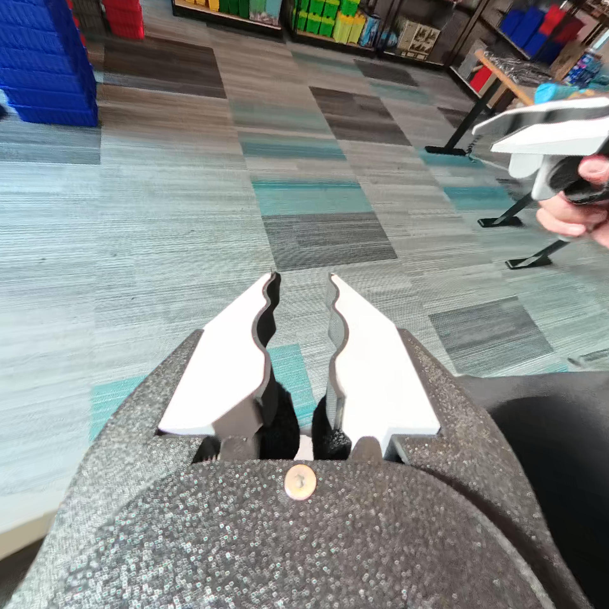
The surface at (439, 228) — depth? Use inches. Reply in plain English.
The surface at (439, 228) appears at a camera distance of 85.9 in.
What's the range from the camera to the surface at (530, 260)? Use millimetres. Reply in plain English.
The distance from the camera to the surface at (530, 260) is 2210 mm.
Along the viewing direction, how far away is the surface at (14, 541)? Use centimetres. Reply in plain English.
The camera is separated from the surface at (14, 541) by 50.6 cm.
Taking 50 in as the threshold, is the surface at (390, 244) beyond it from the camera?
yes
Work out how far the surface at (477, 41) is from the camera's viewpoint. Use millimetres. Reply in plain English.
From where the picture was taken, the surface at (477, 41) is about 3716 mm away.
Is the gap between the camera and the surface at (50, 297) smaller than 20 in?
no
